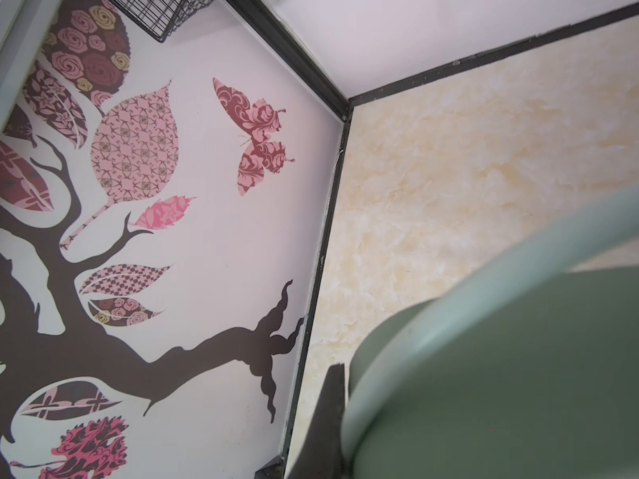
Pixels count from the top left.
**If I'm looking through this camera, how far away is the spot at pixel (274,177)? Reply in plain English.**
Along the camera's viewing axis, the spot at pixel (274,177) is 0.527m out.

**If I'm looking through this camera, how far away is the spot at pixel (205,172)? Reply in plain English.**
Along the camera's viewing axis, the spot at pixel (205,172) is 0.433m out.

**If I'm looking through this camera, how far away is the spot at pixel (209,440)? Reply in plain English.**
Along the camera's viewing axis, the spot at pixel (209,440) is 0.462m out.

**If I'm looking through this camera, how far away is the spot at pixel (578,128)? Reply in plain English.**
Along the camera's viewing axis, the spot at pixel (578,128) is 0.306m out.

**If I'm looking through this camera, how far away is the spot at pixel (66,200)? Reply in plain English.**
Along the camera's viewing axis, the spot at pixel (66,200) is 0.327m out.

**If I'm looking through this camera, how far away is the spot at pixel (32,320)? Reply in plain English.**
Along the camera's viewing axis, the spot at pixel (32,320) is 0.317m out.

